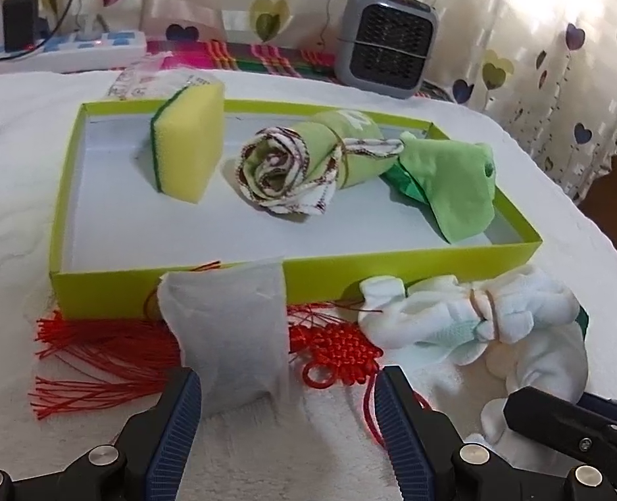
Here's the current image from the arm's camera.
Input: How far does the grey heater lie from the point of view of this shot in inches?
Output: 17.1 inches from the camera.
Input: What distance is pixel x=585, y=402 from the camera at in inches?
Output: Somewhere near 5.8 inches.
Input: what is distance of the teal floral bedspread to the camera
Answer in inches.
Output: I can't tell, because I don't see any teal floral bedspread.
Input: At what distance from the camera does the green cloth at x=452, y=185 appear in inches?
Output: The depth is 9.8 inches.
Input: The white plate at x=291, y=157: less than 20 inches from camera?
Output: I don't see the white plate anywhere in the frame.
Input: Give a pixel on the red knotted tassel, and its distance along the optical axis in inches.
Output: x=339, y=350, 6.6 inches
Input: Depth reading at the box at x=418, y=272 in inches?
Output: 7.8 inches.
